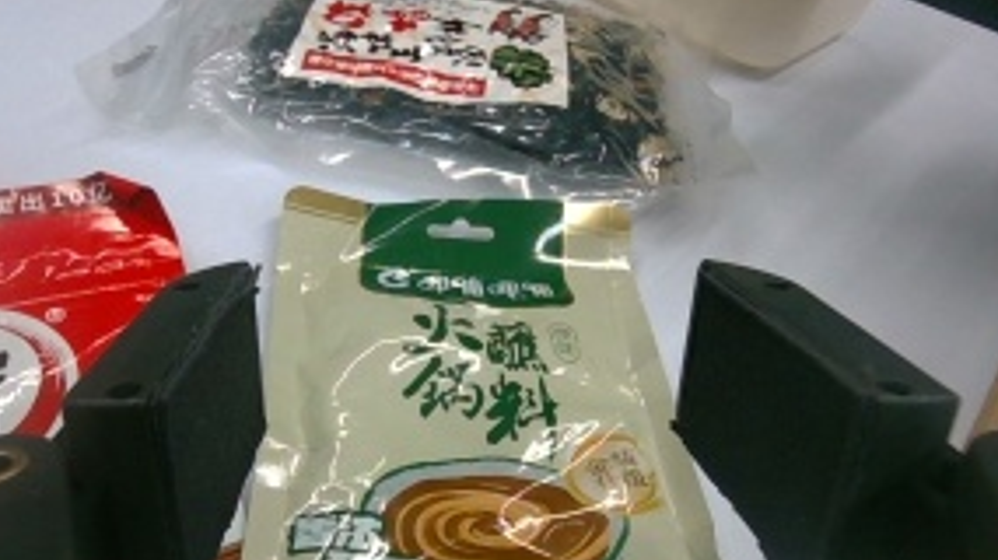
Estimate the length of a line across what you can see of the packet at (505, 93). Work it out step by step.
Real span ≈ 27.4 cm
Edges: (147, 24), (725, 136)
Apparent span = √((725 - 147)² + (136 - 24)²) = 589 px
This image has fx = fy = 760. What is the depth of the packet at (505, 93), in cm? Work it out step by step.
Depth = focal length × real span / apparent span = 760 × 27.4 / 589 = 35.4 cm
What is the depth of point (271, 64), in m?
0.324
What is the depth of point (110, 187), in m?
0.245
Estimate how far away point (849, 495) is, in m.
0.078
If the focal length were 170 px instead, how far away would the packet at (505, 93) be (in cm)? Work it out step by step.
Depth = focal length × real span / apparent span = 170 × 27.4 / 589 = 7.9 cm
